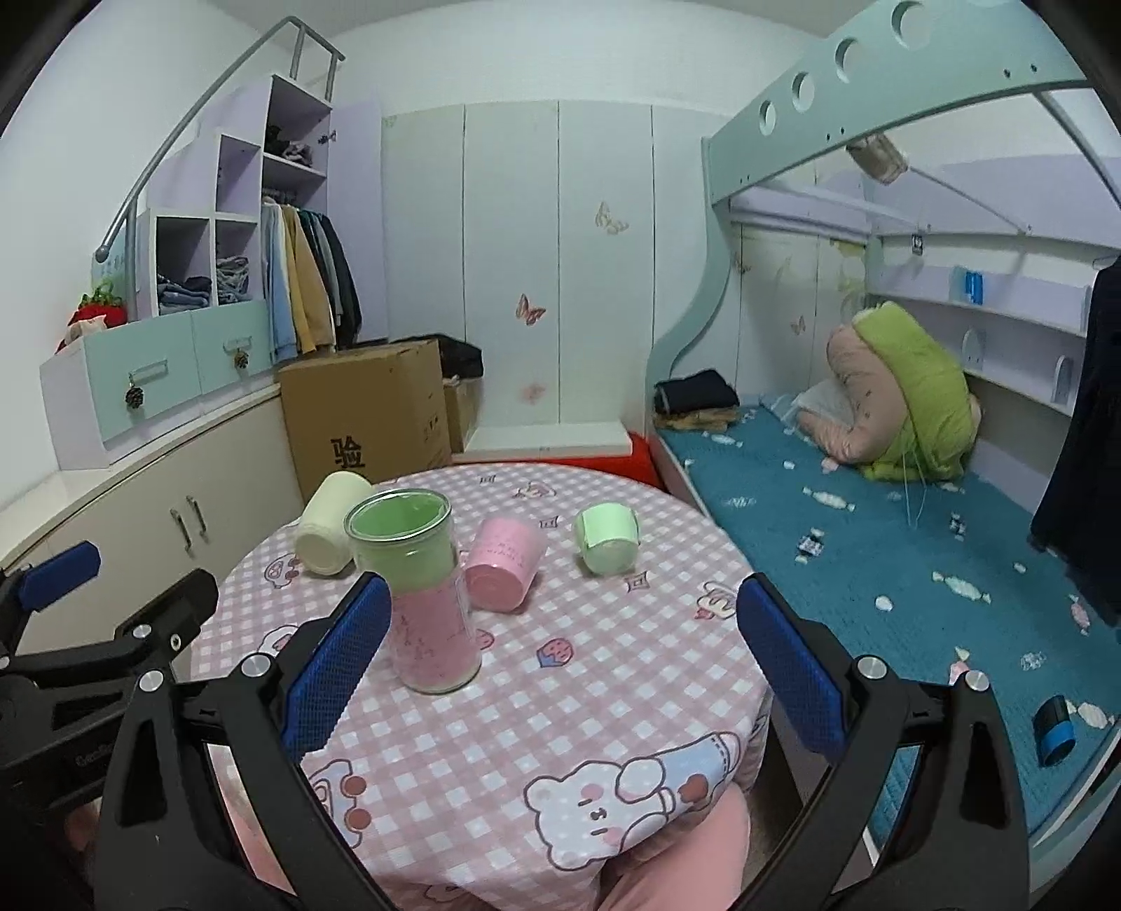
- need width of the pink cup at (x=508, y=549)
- approx. 56 mm
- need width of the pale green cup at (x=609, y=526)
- approx. 56 mm
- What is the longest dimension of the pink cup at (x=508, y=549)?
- approx. 82 mm
